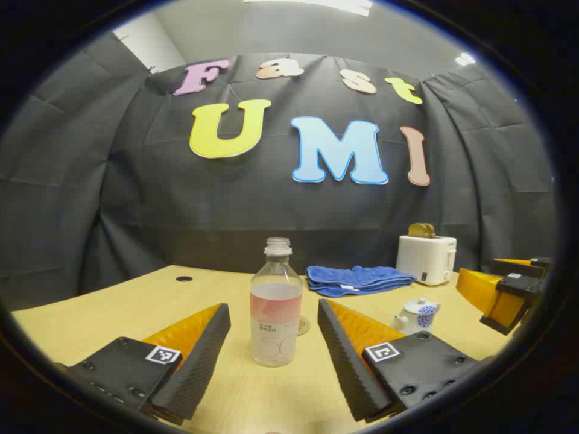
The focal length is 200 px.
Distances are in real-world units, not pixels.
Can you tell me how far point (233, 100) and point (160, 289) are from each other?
92.9 centimetres

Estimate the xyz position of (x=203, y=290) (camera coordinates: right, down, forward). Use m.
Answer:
(-0.254, 0.253, 0.500)

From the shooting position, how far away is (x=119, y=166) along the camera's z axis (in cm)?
64.6

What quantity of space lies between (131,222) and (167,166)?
0.332 metres

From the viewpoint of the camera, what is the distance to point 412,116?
0.777 m

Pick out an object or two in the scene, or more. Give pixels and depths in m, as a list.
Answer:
- round coaster (303, 326): 0.328 m
- wooden table (123, 307): 0.278 m
- teapot (415, 316): 0.224 m

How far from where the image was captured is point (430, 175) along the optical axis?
2.463ft

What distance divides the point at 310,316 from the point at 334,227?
15.87 inches

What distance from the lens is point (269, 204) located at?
69.4cm

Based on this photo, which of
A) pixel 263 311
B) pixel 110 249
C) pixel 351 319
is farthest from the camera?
pixel 110 249

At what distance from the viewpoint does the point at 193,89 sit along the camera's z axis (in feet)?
2.352

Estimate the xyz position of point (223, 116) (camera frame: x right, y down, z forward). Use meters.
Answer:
(-0.280, -0.514, 0.711)

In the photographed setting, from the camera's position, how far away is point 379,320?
0.338 metres

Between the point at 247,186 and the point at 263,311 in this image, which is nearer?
the point at 263,311

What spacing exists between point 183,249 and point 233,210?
286mm

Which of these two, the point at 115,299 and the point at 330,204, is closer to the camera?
the point at 115,299

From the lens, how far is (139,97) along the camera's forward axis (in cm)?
67.5

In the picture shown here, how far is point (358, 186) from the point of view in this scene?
2.363 feet
